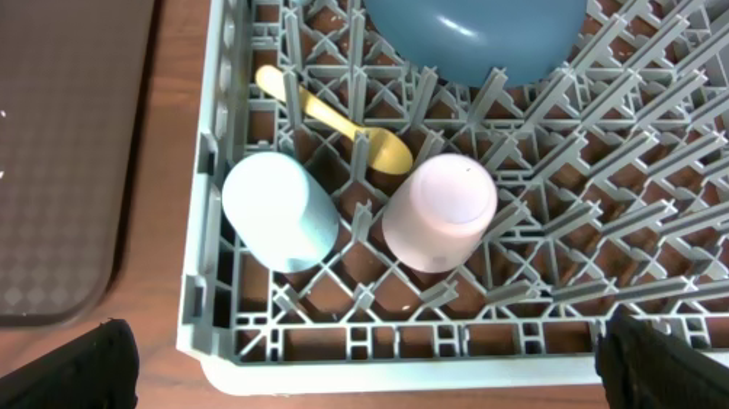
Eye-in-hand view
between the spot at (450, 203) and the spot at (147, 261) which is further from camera The more distant is the spot at (147, 261).
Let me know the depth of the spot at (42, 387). Roughly 7.0 centimetres from the viewpoint.
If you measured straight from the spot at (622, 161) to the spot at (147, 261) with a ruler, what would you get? About 40.9 centimetres apart.
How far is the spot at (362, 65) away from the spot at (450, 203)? My estimate is 19.6 centimetres.
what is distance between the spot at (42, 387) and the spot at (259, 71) approx 37.5 centimetres
